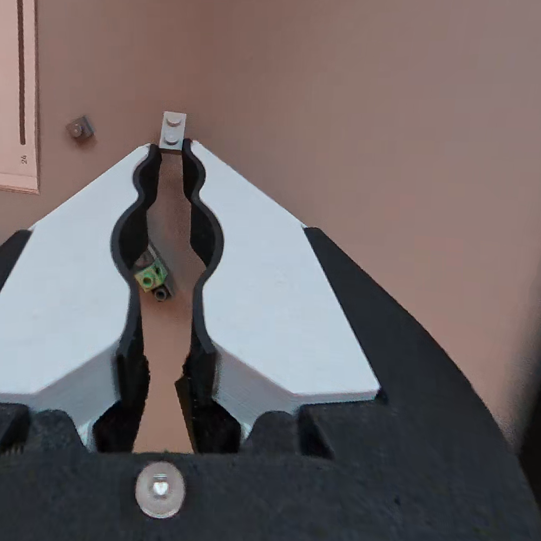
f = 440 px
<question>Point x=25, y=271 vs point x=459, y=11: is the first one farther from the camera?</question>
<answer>No</answer>
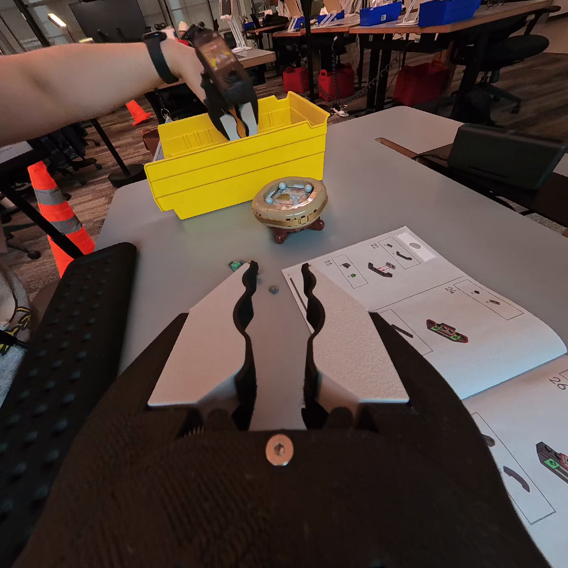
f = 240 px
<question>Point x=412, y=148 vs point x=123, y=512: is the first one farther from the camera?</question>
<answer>Yes</answer>
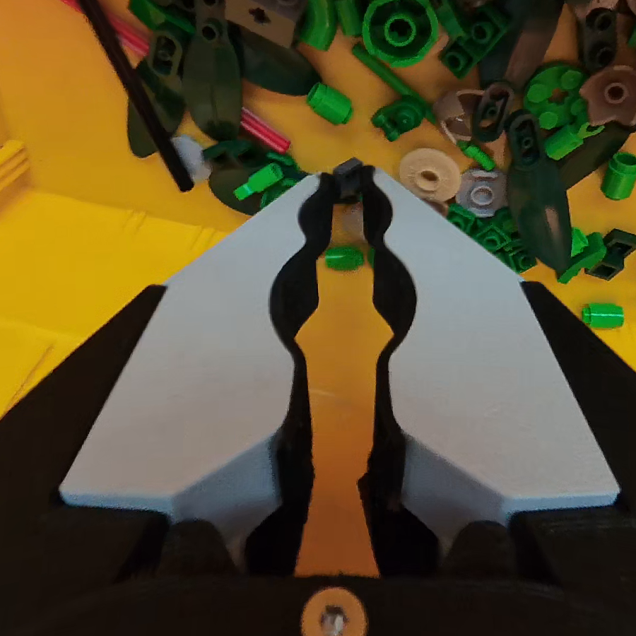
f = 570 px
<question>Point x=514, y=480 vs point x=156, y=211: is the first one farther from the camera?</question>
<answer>No</answer>
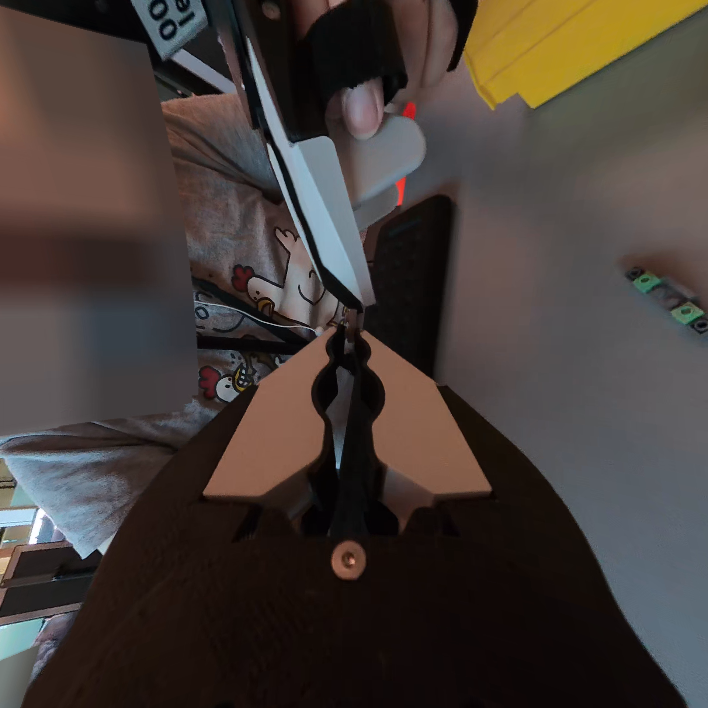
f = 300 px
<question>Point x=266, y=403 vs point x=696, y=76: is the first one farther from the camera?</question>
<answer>No</answer>
